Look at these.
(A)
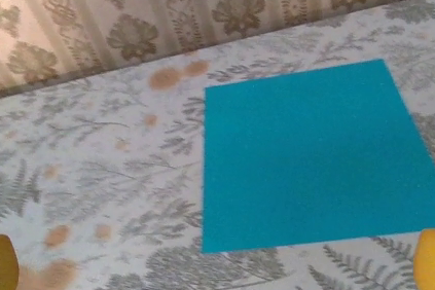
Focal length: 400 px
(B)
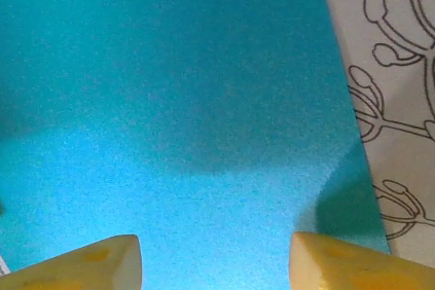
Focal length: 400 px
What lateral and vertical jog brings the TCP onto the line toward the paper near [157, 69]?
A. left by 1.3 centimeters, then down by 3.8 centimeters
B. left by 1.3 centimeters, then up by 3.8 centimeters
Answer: B
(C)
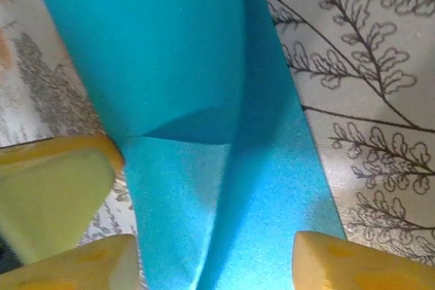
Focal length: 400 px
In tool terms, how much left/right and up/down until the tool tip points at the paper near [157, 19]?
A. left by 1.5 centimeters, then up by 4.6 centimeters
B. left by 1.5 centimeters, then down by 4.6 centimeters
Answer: A
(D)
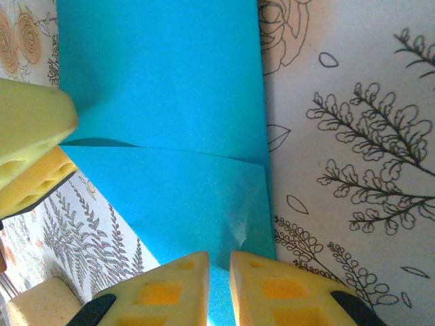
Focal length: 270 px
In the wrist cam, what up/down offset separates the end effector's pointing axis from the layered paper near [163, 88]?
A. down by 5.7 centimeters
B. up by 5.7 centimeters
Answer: B
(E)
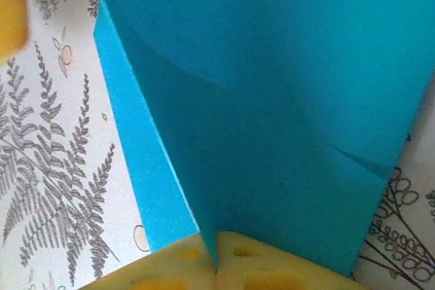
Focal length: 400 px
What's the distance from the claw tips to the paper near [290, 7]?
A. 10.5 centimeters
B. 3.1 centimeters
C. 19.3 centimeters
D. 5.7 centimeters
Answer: D
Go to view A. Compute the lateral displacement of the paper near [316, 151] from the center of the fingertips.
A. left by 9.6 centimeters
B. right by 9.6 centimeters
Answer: B
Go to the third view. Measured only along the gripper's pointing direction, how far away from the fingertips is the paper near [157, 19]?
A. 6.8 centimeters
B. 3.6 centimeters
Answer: B
